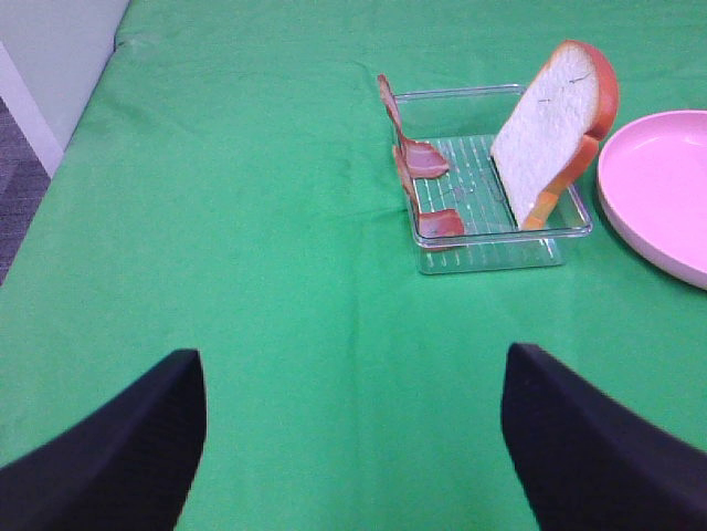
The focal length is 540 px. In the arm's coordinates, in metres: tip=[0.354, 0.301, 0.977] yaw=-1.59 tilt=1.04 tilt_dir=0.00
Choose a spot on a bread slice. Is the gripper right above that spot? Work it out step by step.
Bread slice: pixel (547, 122)
Going straight down, the gripper lands: below the picture
Offset right in the picture ≈ 0.155 m
Offset up in the picture ≈ 0.300 m
Picture right, in the arm's axes = (cos(yaw), sin(yaw)) = (cos(-1.59), sin(-1.59)) = (-0.019, -1.000)
Picture up, in the arm's axes = (-sin(yaw), cos(yaw)) = (1.000, -0.019)
Move = offset right × picture right + offset up × picture up = 0.155 × (-0.019, -1.000) + 0.300 × (1.000, -0.019) = (0.297, -0.161) m
Target = tip + move = (0.354, 0.301) + (0.297, -0.161) = (0.651, 0.140) m
Length of the move = √(0.297² + (-0.161)²) = 0.338 m
Lined up (within 0.02 m)? 0.338 ≥ 0.02, so no
